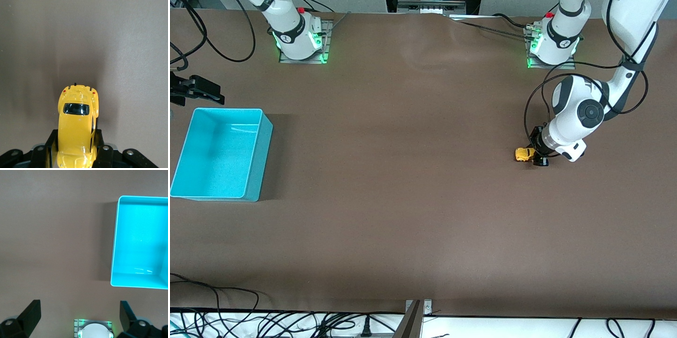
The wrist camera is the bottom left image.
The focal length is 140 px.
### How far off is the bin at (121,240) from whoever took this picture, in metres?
About 0.555 m.

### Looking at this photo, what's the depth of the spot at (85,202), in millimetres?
The spot at (85,202) sits about 523 mm away.

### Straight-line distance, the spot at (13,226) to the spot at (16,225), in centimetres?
I get 1.3 cm.

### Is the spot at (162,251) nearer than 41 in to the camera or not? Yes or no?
Yes.

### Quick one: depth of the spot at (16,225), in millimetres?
Around 578 mm.

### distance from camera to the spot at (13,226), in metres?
That's 0.579 m.

